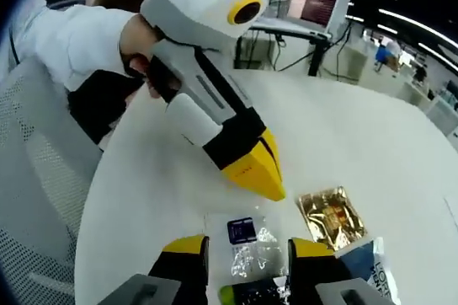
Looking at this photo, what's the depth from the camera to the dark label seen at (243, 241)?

0.13m

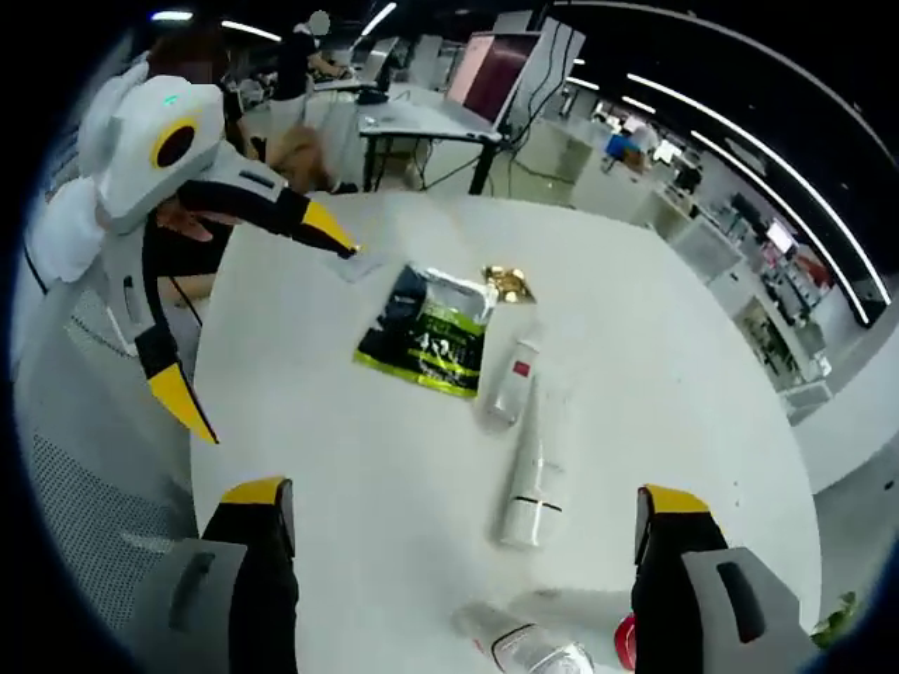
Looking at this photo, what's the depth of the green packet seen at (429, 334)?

0.29m

